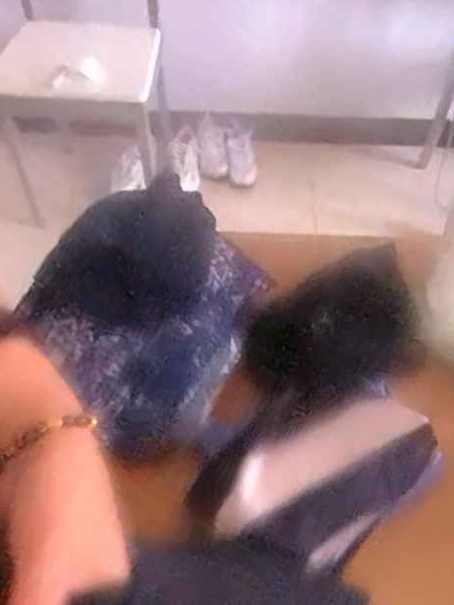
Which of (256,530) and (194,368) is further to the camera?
(194,368)

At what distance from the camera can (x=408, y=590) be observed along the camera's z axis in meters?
0.579

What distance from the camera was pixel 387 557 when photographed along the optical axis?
61.5 cm

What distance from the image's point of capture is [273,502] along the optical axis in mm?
562

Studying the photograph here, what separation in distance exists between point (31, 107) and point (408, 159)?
1228mm

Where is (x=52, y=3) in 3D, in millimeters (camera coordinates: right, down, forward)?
(-474, -789, 1801)

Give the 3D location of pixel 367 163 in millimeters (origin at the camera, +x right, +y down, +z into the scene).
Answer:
(520, -485, 2209)

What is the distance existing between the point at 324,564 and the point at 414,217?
1866mm

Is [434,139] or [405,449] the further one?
[434,139]

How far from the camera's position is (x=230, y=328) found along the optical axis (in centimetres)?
69.1

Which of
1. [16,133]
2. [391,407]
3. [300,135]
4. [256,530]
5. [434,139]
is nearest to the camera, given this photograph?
[256,530]

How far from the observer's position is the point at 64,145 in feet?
5.726

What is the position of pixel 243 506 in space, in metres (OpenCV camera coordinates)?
(0.016, 0.213, 0.556)

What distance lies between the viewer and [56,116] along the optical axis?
173.0 cm

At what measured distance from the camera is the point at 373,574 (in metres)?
0.601

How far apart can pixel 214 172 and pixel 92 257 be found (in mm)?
1452

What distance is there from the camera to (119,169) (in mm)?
1902

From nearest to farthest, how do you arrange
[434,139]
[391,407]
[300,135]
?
[391,407] < [434,139] < [300,135]

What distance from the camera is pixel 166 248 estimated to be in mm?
682

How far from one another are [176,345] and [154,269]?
0.091 metres

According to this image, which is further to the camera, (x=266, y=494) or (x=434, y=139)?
(x=434, y=139)

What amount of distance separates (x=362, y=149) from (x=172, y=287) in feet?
5.642

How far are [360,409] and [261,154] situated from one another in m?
2.022
